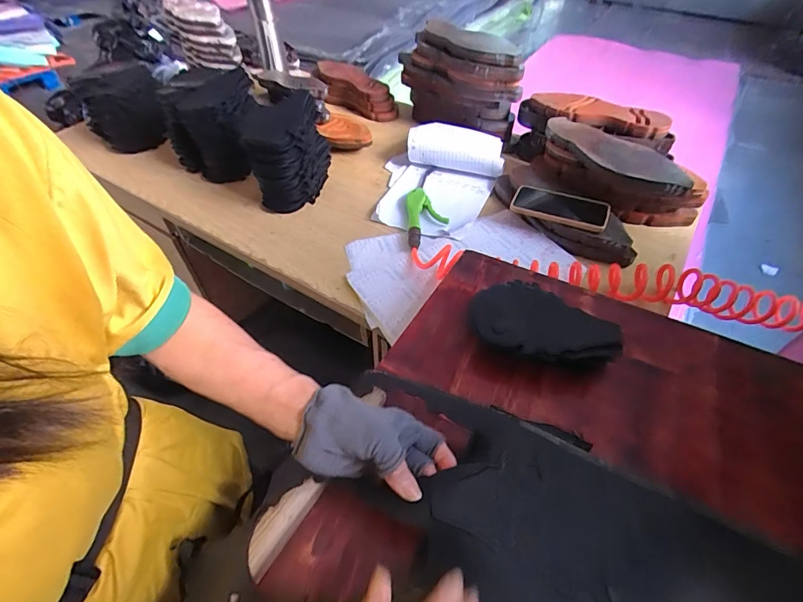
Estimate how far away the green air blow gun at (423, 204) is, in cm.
79.0
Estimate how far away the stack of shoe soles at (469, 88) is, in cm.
94.6
